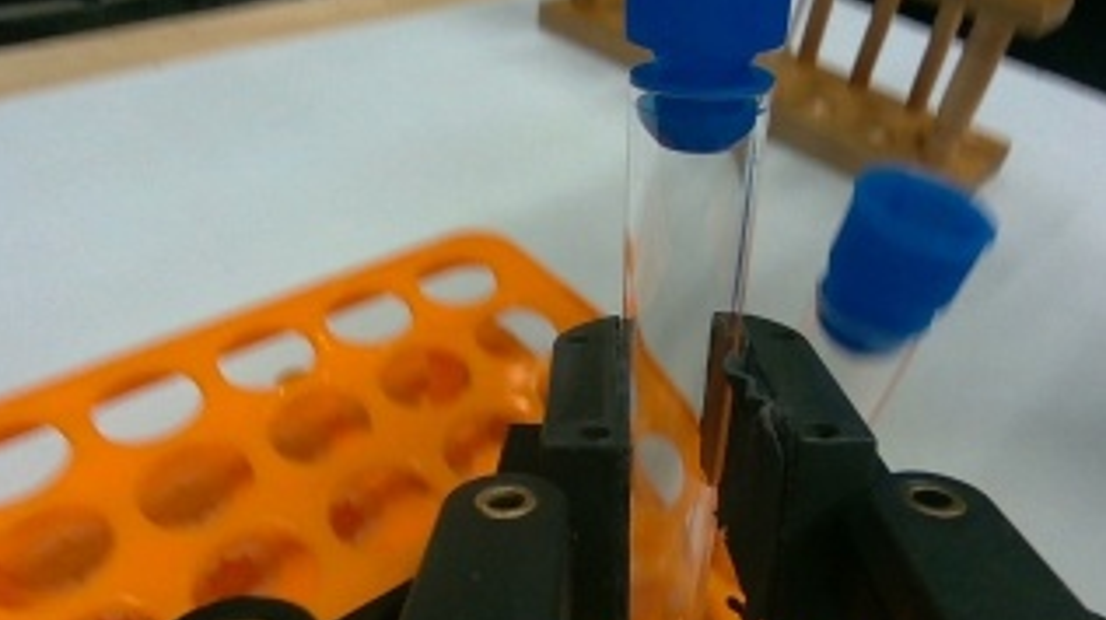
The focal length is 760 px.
In the image, the blue plastic cap at (915,239) is, relative to the orange rack at (239,464), on the right.
Pushing the orange rack at (239,464) to the blue plastic cap at (915,239) moves it, in depth from the camera, closer
In image terms, the vertical direction the blue plastic cap at (915,239) must move to reach the orange rack at (239,464) is down.
